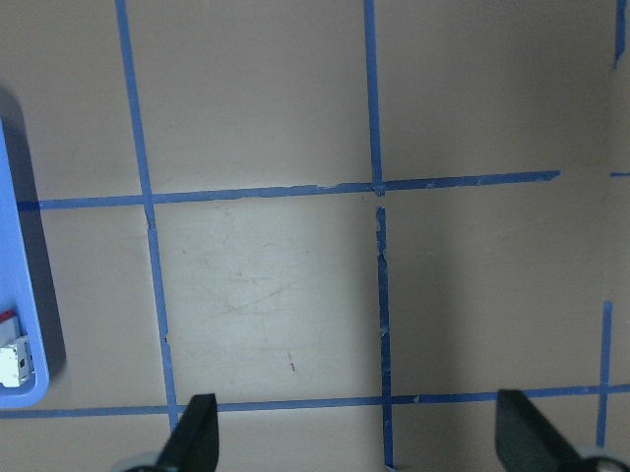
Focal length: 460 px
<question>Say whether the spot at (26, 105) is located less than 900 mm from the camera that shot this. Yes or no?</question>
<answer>Yes.</answer>
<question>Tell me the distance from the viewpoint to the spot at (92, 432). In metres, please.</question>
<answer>0.534</answer>
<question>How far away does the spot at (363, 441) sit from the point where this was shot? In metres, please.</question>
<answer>0.521</answer>
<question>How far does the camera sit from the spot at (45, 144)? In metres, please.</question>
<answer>0.473</answer>
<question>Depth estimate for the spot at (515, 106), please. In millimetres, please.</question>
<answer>450</answer>
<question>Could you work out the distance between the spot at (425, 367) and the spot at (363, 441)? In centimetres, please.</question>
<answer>11.4</answer>
